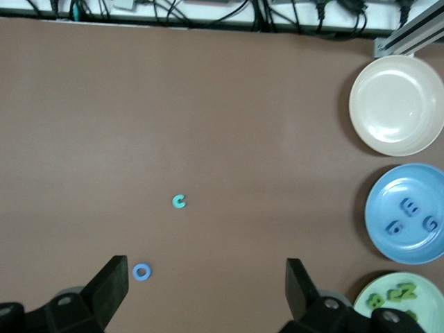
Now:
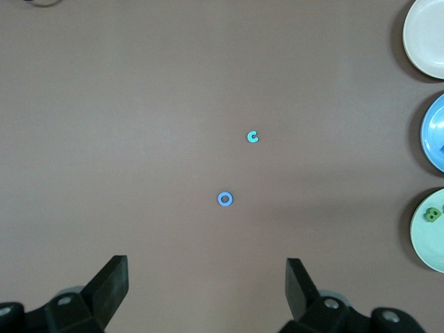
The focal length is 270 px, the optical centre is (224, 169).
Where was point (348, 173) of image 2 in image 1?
[286, 250]
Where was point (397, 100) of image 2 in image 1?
[343, 172]
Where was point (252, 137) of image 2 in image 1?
[179, 201]
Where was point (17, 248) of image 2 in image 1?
out of view
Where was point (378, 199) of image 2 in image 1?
[318, 281]
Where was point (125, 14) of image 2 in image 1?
[41, 47]
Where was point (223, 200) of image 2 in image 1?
[139, 273]
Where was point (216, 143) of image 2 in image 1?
[136, 206]
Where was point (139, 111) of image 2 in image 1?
[46, 160]
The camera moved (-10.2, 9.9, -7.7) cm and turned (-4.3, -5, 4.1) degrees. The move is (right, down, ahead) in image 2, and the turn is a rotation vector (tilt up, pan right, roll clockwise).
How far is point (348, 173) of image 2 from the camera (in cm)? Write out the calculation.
Same point in image 1: (286, 250)
Lens distortion: small
Corrected for the turn = (286, 250) rotated by (4.3, 5, -4.1) degrees = (315, 225)
Shift in y = 225 − 173 = 52 px
Pixels from centre = 225 − 169 = 56 px
Depth = (focal length × move down − pixels from centre × move ahead) ÷ shift = (270 × 9.9 − 56 × (-7.7)) ÷ 52 = (2673 − (-431.2)) ÷ 52 = 3104.2 ÷ 52 = 59.7 cm
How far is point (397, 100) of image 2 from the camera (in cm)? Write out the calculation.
Same point in image 1: (343, 172)
Lens distortion: small
Corrected for the turn = (343, 172) rotated by (4.3, 5, -4.1) degrees = (372, 142)
Shift in y = 142 − 100 = 42 px
Pixels from centre = 142 − 169 = -27 px
Depth = (focal length × move down − pixels from centre × move ahead) ÷ shift = (270 × 9.9 − (-27) × (-7.7)) ÷ 42 = (2673 − 207.9) ÷ 42 = 2465.1 ÷ 42 = 58.7 cm
